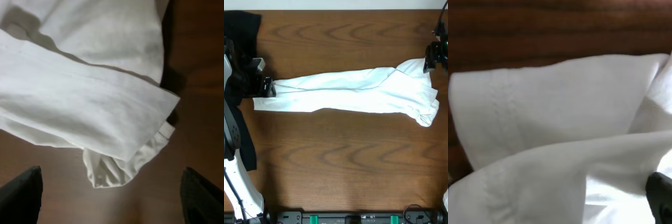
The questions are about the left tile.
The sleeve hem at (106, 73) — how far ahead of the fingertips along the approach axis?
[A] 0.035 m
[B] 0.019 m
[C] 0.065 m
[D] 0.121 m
D
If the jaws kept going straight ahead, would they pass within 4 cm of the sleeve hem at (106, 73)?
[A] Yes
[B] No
A
